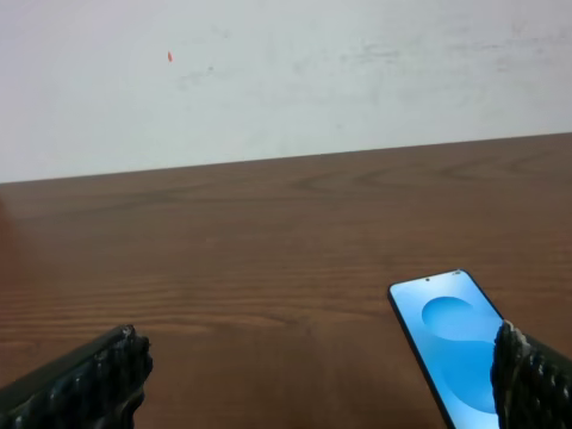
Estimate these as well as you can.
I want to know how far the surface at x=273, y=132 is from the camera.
60.3cm
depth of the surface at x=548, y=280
31.6cm
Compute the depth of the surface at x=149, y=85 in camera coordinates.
57.9cm
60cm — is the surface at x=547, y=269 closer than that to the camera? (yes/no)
yes
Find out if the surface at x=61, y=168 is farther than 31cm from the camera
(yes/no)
yes
